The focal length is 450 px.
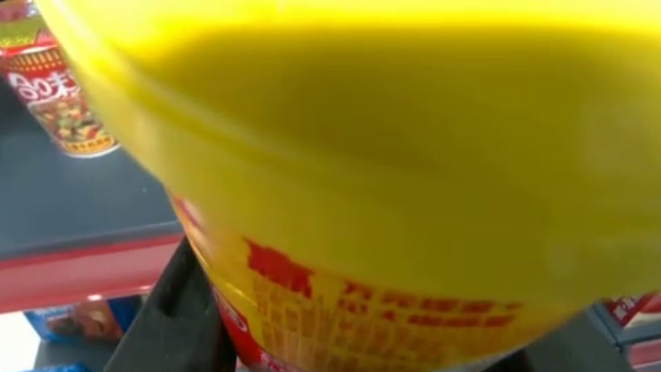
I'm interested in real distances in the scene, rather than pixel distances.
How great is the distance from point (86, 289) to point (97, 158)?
0.109 m

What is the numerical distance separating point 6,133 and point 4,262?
0.140 m

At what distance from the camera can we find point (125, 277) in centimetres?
29.8

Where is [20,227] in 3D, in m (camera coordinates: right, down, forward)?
(-0.216, 0.029, 0.302)

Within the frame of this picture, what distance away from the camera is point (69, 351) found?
2.108ft

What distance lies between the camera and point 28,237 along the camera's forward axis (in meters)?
0.297

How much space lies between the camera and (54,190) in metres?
0.327

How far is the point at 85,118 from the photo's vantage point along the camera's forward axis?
32.2 cm

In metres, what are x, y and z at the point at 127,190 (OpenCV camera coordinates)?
(-0.150, 0.003, 0.328)

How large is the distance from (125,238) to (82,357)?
467 millimetres

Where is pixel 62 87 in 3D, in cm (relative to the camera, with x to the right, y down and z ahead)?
(-18.1, -6.6, 30.0)

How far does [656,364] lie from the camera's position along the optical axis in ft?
2.333

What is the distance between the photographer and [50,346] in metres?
0.642

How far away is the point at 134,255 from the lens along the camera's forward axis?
29.2 cm

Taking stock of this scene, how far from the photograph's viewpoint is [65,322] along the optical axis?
625 millimetres

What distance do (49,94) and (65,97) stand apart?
10 millimetres
